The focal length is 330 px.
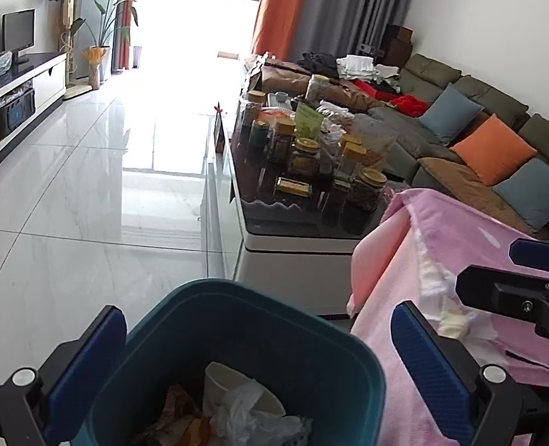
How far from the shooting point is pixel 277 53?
3.235 metres

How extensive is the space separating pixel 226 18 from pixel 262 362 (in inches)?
184.23

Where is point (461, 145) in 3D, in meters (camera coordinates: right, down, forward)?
(1.204, -0.482, 1.830)

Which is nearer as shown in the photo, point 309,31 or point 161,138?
point 161,138

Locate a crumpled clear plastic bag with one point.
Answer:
(248, 419)

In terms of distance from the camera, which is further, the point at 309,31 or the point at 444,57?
the point at 309,31

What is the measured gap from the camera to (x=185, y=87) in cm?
299.9

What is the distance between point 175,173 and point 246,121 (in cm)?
60.3

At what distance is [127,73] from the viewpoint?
10.141 feet

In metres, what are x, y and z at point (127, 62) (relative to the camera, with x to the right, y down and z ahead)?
(-1.559, -1.722, 2.995)

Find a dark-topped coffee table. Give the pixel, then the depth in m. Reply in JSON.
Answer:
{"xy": [291, 226], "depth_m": 0.817}

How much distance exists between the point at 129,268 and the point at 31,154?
1.103m

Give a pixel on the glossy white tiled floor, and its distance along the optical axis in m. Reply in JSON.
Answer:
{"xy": [82, 200], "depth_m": 1.320}

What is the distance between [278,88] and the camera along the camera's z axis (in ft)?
6.877

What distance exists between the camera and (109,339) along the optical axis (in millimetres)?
89

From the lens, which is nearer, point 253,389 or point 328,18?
point 253,389

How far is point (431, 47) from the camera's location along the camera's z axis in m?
2.748

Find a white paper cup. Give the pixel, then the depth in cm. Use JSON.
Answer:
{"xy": [225, 382], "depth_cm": 30.8}

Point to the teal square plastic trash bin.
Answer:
[168,339]

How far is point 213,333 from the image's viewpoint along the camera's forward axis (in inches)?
11.46

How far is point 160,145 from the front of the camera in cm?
191.5

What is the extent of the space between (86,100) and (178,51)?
205.0cm
